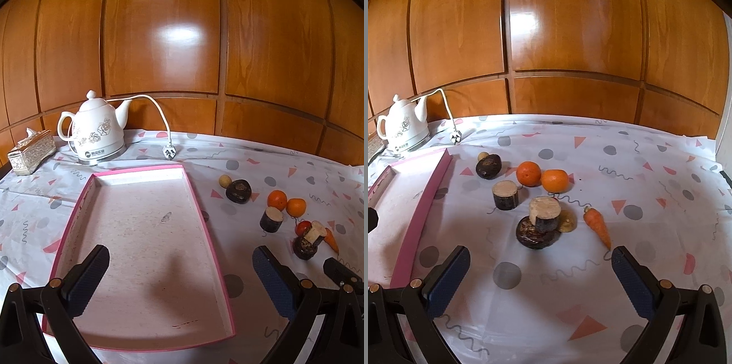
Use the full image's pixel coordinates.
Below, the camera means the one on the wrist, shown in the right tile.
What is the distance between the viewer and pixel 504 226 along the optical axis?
0.208 meters

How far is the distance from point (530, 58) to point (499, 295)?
52.0 centimetres

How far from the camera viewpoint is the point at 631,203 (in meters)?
0.248

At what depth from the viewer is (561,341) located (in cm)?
10.1

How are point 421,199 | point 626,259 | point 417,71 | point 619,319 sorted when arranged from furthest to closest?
point 417,71 → point 421,199 → point 619,319 → point 626,259

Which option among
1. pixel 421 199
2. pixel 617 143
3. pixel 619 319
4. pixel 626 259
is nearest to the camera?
pixel 626 259

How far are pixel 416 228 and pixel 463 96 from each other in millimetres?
464

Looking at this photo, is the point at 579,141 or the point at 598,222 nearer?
the point at 598,222

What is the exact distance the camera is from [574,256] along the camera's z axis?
0.584ft

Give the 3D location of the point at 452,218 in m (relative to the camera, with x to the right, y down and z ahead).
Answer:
(-0.135, 0.050, 0.208)

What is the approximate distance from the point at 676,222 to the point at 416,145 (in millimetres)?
668

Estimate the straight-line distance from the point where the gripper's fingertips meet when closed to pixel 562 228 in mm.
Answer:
71

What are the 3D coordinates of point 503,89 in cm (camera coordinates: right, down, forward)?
(-13.5, -27.9, 45.2)

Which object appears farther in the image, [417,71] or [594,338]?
[417,71]

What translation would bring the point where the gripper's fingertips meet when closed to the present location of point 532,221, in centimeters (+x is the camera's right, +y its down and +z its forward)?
(-1.2, -0.4, 5.3)

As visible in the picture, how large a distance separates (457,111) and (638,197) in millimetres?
582

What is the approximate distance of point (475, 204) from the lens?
0.234 meters

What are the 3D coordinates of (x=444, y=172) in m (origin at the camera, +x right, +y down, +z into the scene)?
(-0.205, -0.022, 0.290)

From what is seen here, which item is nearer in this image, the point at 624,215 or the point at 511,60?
the point at 624,215

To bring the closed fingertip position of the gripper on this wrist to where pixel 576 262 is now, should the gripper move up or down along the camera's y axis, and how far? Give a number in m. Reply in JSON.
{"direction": "down", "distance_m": 0.040}

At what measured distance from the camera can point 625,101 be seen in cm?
43.7

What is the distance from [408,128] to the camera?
363 millimetres

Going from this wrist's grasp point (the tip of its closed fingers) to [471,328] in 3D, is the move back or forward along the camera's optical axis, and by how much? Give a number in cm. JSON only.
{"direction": "back", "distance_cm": 2.4}

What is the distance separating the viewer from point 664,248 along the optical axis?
18.0 centimetres

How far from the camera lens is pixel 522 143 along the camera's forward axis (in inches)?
14.43

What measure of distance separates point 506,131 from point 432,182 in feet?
0.825

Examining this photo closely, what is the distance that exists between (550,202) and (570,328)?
0.428 ft
